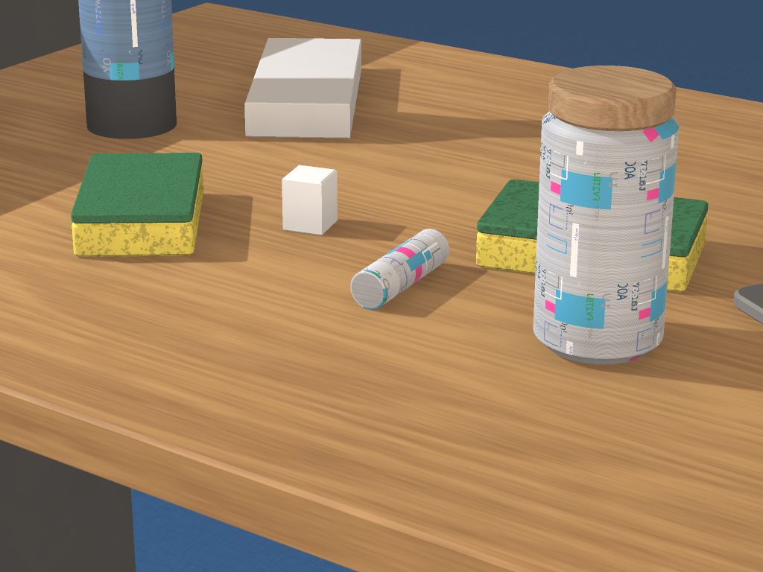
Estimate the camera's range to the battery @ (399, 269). approximately 91.2 cm
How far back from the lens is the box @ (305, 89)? approximately 118.1 cm
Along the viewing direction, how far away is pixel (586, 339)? approximately 83.8 cm
